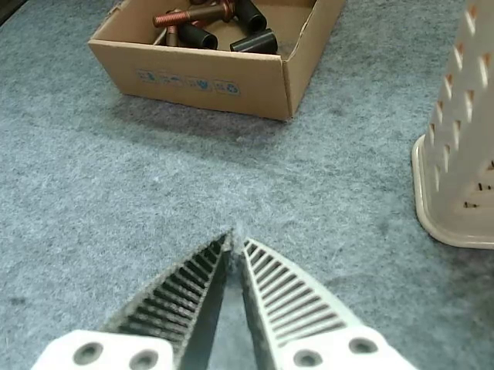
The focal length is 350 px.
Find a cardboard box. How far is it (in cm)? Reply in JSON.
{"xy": [261, 85], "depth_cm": 21.6}
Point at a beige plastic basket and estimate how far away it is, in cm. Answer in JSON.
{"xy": [453, 156], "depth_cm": 14.5}
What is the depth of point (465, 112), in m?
0.131
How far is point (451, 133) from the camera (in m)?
0.146
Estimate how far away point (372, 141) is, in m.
0.217
